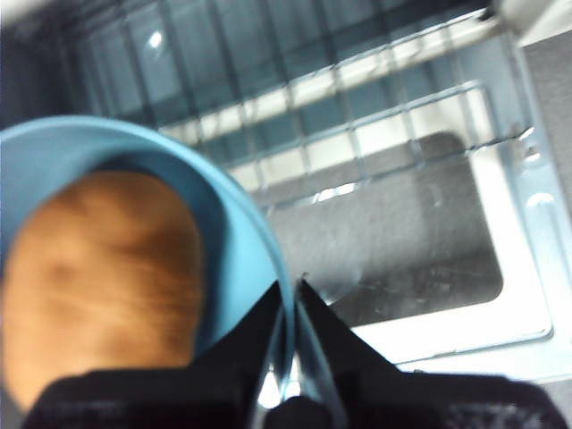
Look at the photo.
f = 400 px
am i right that the rack at (357, 125) is further from camera than the blue bowl at (237, 232)
Return a boolean.
true
From where this photo was taken, how far away is the potato at (98, 277)?
12.7 centimeters
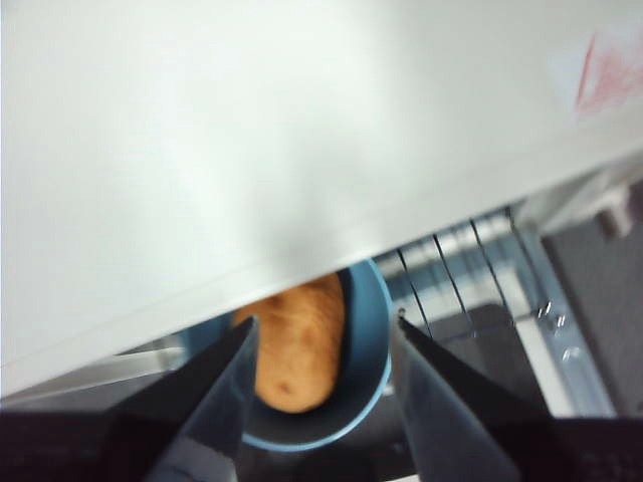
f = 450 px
am i right that the bowl at (367, 332) is further from camera than the point at (69, 417)
Return a boolean.
true
From where this photo was taken, how far away is the orange-brown potato at (296, 351)?
23.8 centimeters
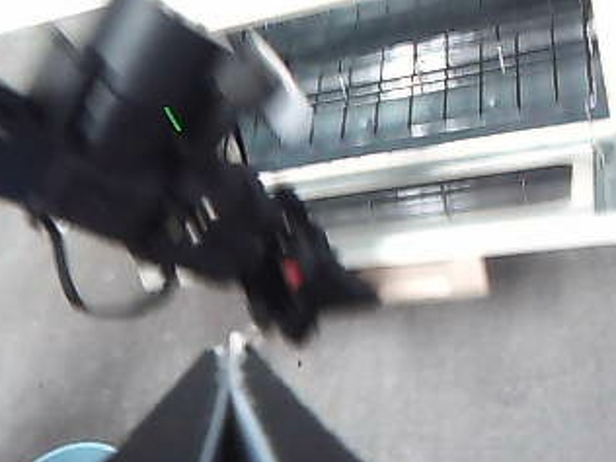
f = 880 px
am i right that the oven rack at (435, 65) is further from camera than the point at (45, 6)
Return a boolean.
false
From where this photo was taken, how far away is the point at (416, 88)?
66.9 centimeters
